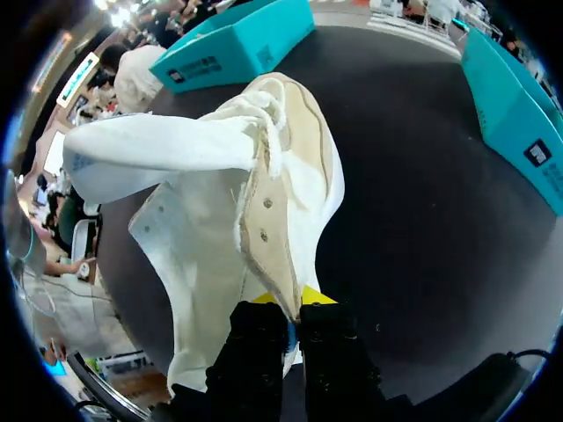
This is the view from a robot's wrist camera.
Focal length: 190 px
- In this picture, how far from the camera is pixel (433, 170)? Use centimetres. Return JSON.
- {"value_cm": 17.7}
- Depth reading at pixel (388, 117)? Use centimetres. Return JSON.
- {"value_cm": 20.6}
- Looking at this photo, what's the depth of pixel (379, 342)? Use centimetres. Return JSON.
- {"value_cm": 15.4}
